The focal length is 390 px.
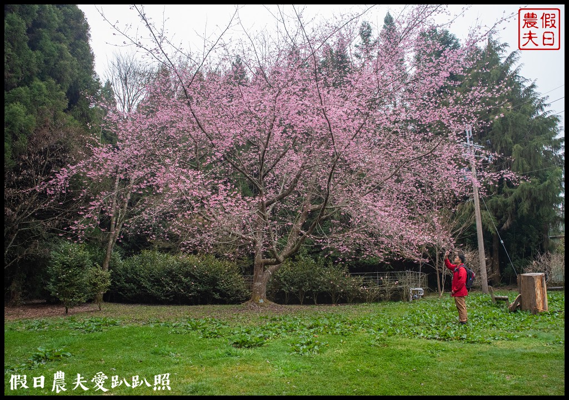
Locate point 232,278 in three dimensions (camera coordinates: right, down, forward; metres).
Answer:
(-1.76, 2.67, 13.06)

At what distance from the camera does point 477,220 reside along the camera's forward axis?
48.0 feet

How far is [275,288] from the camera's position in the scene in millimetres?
13344

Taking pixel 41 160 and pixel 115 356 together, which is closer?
pixel 115 356

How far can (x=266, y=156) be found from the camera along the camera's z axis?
10242 mm

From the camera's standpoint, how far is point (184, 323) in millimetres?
7039

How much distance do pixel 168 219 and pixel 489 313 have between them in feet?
28.8

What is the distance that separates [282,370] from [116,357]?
202 centimetres

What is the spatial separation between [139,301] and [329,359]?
1088cm

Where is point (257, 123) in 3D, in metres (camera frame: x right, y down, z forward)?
(-0.62, -1.77, 8.87)

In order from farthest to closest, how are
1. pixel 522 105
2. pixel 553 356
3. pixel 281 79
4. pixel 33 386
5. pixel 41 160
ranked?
pixel 522 105 → pixel 41 160 → pixel 281 79 → pixel 553 356 → pixel 33 386

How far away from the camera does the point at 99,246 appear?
1388 centimetres

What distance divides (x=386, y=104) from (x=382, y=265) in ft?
31.1

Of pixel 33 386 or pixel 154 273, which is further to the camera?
pixel 154 273

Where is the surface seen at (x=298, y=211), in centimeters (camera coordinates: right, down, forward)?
(40, 34, 1100)

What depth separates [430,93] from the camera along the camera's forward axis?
31.0 ft

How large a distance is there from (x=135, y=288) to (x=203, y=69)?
25.9ft

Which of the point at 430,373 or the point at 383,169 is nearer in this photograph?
the point at 430,373

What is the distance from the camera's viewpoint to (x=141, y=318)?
8.10 m

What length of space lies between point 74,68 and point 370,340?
13897 millimetres

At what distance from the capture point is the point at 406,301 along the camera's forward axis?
42.3ft

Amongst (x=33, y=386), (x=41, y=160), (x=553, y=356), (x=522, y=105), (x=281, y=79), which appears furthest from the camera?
(x=522, y=105)

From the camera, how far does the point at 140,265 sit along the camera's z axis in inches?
530
